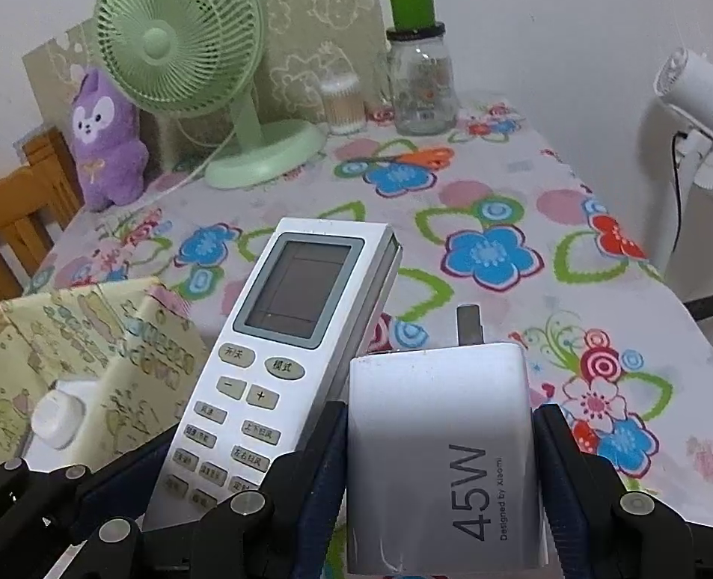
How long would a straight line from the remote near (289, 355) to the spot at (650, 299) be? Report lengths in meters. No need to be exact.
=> 0.28 m
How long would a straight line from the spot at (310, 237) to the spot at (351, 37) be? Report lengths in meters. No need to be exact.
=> 0.57 m
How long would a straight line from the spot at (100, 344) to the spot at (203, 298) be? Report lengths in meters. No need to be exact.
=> 0.12 m
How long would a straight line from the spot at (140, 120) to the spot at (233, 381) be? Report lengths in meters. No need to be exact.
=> 0.68 m
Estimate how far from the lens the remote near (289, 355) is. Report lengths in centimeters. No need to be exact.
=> 13 cm
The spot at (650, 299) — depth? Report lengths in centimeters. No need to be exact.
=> 29 cm
